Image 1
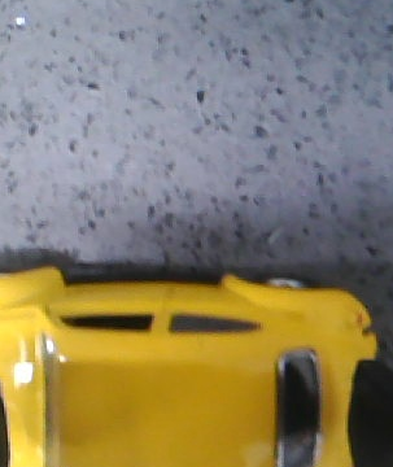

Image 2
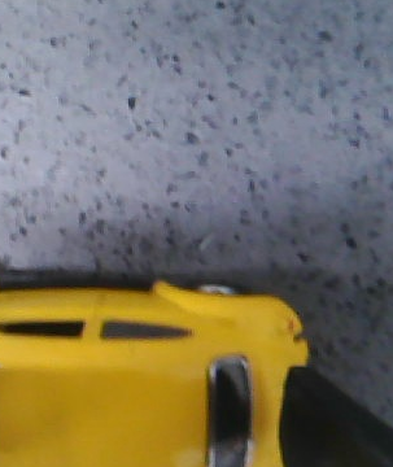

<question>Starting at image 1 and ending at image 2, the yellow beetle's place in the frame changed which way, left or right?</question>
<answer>Left</answer>
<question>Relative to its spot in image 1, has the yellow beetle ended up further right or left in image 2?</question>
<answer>Left</answer>
